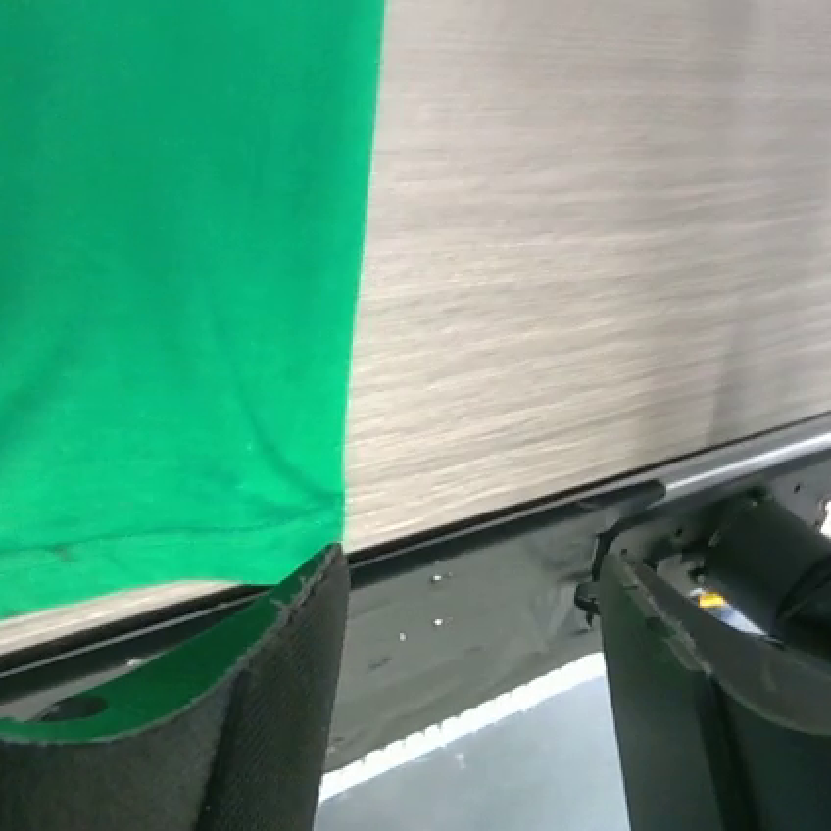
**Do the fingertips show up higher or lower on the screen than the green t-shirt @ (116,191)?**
In the image, the fingertips appear lower than the green t-shirt @ (116,191).

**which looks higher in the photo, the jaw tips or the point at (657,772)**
In the photo, the jaw tips appear higher than the point at (657,772).

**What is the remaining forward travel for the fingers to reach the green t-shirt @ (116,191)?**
Estimated 0.097 meters.

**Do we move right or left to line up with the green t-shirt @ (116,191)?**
left

